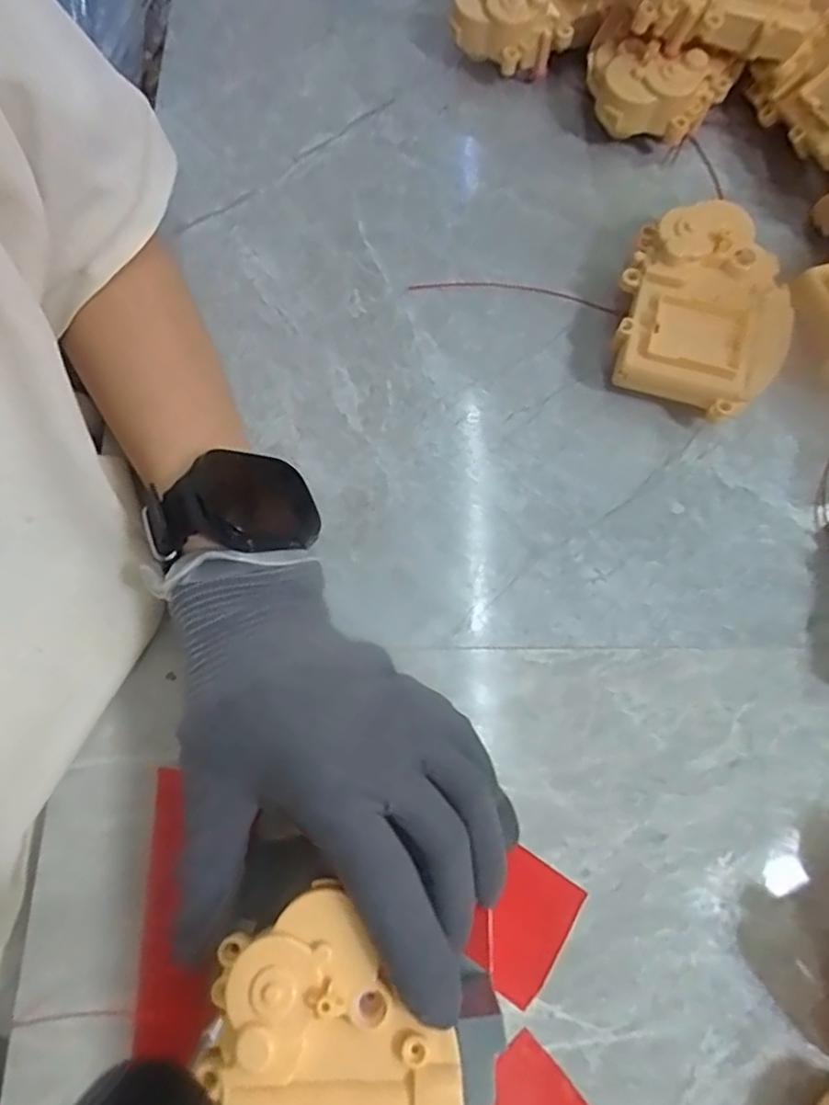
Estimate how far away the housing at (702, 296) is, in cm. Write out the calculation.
Endpoints: (714, 200), (714, 419)
Real size ~ 10.3 cm
Size in the image = 419 - 200 = 219 px
Focal length ~ 660 px
Depth = focal length * real size / size in the image = 660 * 10.3 / 219 = 31.0 cm
